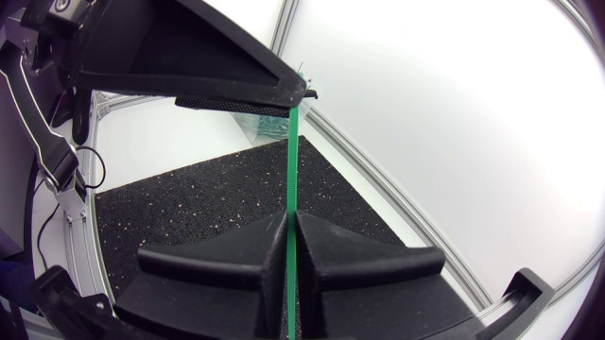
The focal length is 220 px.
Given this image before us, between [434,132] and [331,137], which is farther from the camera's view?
[331,137]

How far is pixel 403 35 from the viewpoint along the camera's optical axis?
435 millimetres

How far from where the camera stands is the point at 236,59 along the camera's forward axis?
0.07m

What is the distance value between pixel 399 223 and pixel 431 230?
0.10 meters

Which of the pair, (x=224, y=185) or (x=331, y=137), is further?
(x=331, y=137)

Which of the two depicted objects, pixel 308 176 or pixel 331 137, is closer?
pixel 308 176

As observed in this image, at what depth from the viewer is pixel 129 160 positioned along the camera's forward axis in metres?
0.41

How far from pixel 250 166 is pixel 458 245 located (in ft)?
2.04

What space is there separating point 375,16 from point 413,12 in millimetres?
116

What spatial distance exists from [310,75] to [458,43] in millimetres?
516

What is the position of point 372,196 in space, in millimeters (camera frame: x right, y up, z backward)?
(220, -104, -561)

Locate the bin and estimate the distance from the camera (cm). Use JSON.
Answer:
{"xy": [260, 123], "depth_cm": 51.8}

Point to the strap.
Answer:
(290, 161)

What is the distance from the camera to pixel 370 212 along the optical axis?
0.50 meters

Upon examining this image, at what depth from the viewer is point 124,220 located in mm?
304

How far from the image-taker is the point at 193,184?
41.8 cm

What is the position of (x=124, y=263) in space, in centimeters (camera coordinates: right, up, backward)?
(-29.2, -17.9, -25.1)

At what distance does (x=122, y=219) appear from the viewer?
0.30 m

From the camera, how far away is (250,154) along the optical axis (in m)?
0.53
